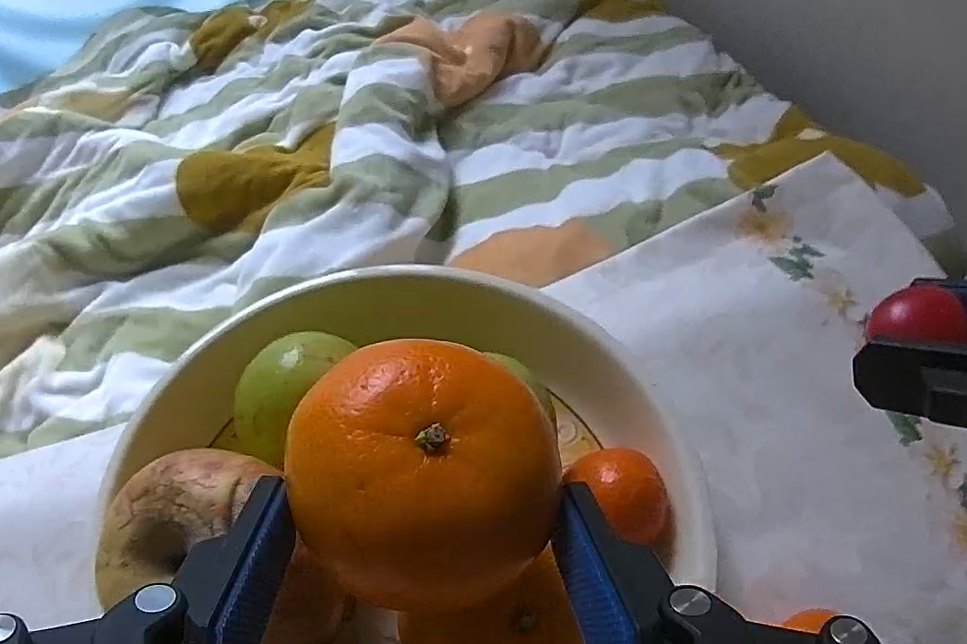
Prompt: If a person described the tomato at (x=913, y=307) as being to the left of the orange at (x=421, y=457) here, did they make an error?
(A) no
(B) yes
Response: B

Prompt: If the robot visits the tomato at (x=913, y=307) first and then the orange at (x=421, y=457), which way does it travel between them, left or right?
(A) left
(B) right
Response: A

